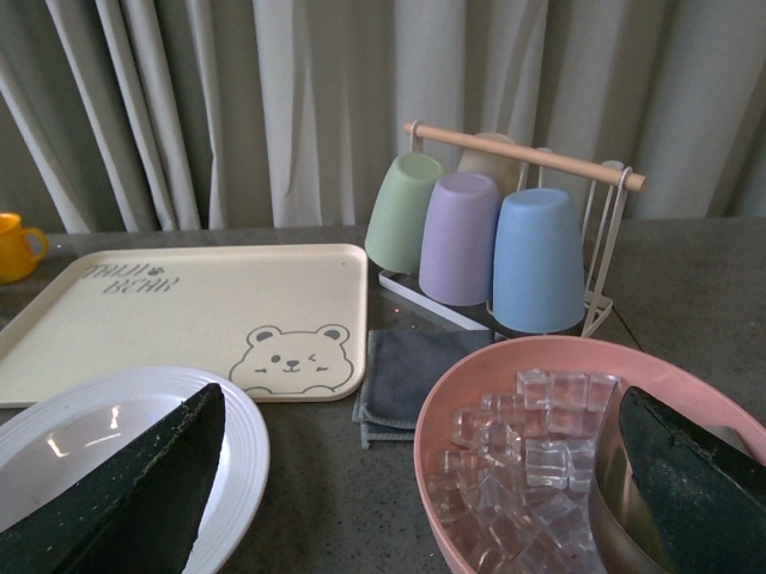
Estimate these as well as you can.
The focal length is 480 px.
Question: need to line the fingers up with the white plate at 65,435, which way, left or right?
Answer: left

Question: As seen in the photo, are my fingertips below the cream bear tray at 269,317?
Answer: yes

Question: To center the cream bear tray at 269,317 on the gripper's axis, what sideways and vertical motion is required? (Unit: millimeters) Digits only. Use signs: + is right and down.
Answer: -130, +209

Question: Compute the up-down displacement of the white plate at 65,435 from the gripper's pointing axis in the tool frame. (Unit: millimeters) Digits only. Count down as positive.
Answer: +202

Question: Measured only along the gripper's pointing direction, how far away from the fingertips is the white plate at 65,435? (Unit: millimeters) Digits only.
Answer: 177

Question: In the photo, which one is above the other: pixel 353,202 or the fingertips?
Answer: pixel 353,202

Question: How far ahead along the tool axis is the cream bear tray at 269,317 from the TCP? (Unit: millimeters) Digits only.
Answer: 352

